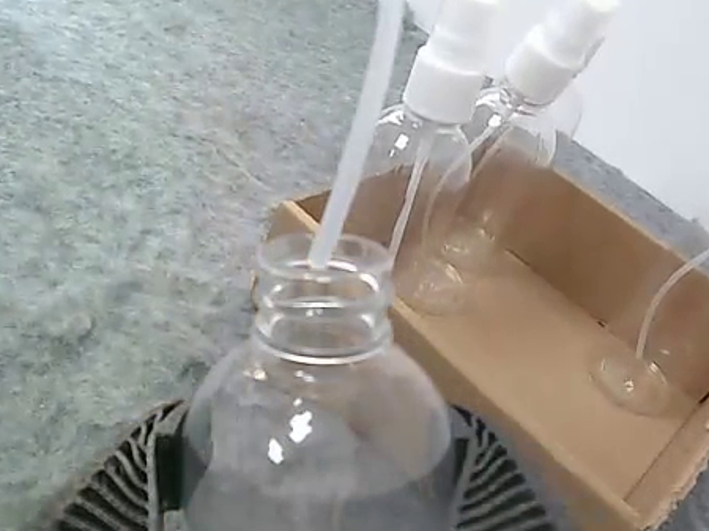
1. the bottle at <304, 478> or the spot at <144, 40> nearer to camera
The bottle at <304, 478>
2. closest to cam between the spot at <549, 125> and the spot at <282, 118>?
The spot at <549, 125>
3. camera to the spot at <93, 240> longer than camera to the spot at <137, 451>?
Yep
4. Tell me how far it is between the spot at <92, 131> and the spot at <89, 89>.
4.0 cm
